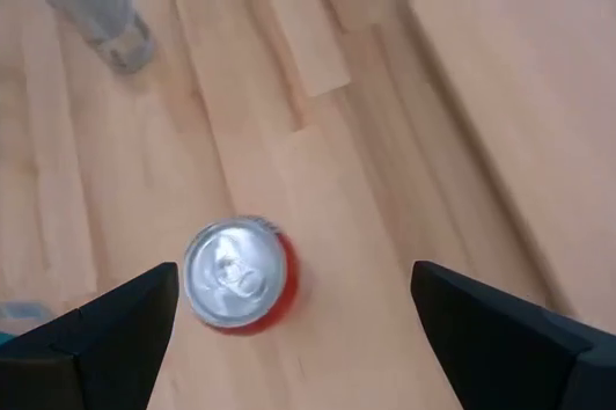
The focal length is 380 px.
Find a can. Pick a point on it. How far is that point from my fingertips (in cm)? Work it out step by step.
Where the fingertips would meet: at (301, 274), depth ≈ 10.9 cm
Can: at (240, 255), depth ≈ 18.8 cm
Ahead = object depth - fingertip depth = 18.8 - 10.9 = 7.9 cm
Right of the fingertips ≈ -2.3 cm
Down from the fingertips ≈ 0.4 cm
Straight-line distance = √(ahead² + right² + down²) = √(7.9² + (-2.3)² + 0.4²) = 8.2 cm
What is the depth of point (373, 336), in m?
0.281
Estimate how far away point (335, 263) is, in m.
0.300
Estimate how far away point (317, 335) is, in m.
0.289
